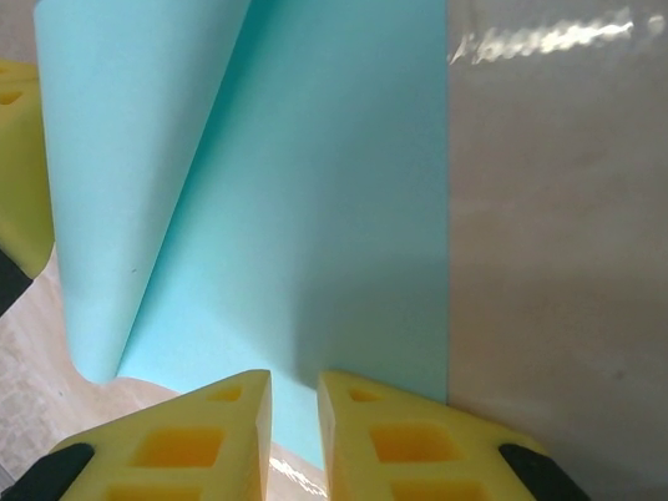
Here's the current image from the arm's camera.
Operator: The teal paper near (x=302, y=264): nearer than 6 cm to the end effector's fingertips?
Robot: yes
